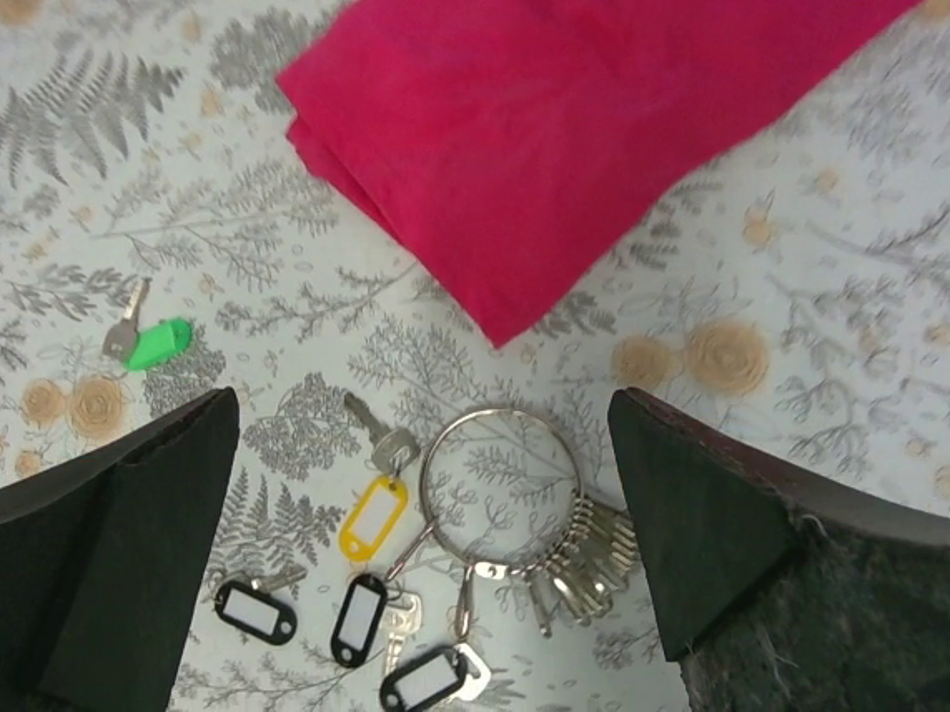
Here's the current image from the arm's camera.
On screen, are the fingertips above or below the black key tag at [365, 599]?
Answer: above
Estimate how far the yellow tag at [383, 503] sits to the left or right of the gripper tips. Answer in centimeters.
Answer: left by 2.3 cm
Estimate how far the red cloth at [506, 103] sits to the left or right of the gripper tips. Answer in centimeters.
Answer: right by 4.1 cm
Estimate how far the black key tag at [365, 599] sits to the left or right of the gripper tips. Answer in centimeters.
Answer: left by 3.2 cm
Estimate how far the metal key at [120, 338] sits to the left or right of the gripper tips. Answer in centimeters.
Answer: left by 18.8 cm
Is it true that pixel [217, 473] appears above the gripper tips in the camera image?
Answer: no
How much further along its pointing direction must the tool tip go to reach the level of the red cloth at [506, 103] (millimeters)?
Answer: 226 mm
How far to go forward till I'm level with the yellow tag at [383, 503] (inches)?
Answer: 2.5 in
